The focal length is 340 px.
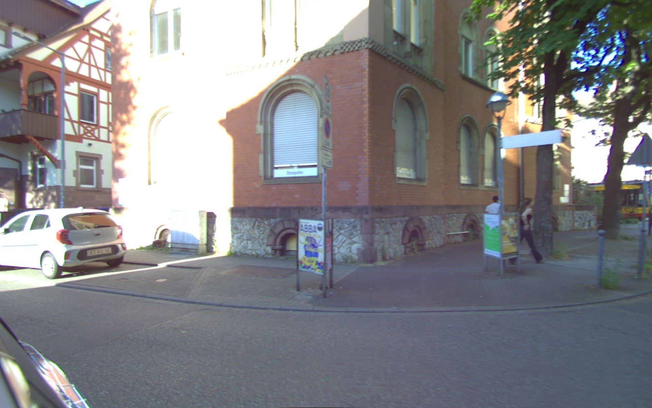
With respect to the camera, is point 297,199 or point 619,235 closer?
point 297,199

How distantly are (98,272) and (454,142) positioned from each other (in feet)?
37.4

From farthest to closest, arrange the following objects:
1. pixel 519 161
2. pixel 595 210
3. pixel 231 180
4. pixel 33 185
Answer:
pixel 33 185, pixel 595 210, pixel 519 161, pixel 231 180

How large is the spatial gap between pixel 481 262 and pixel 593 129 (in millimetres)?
9649

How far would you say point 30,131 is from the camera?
17.8 metres

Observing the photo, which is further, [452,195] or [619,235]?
[619,235]

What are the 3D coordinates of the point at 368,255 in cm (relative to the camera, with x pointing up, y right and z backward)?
(-123, 114, -807)

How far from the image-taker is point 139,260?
914 centimetres

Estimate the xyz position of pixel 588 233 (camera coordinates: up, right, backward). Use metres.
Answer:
(-1.39, 12.35, -15.66)

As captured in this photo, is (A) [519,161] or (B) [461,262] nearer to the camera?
(B) [461,262]

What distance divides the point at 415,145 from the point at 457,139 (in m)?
2.97

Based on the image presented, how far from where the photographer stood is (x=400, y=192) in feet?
30.1

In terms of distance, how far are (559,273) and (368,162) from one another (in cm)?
466

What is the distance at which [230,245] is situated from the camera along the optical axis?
9688mm

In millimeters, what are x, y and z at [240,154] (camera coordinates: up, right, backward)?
(1336, -2301, -9661)

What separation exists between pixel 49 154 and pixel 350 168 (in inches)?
740

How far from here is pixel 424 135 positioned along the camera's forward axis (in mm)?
10428

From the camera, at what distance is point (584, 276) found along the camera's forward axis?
6.73 metres

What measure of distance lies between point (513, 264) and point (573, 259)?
3248mm

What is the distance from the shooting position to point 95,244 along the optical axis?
25.5 ft

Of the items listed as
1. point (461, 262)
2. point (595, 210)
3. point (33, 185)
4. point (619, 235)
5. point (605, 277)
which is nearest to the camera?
point (605, 277)

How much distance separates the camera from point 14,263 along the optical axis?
25.8 feet

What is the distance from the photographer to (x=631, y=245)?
11581 mm
